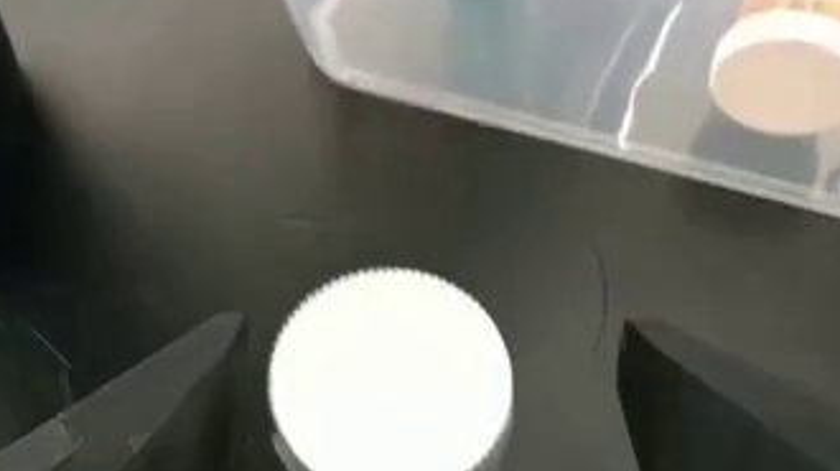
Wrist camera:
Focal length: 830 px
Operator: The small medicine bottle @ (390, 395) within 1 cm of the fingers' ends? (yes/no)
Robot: no
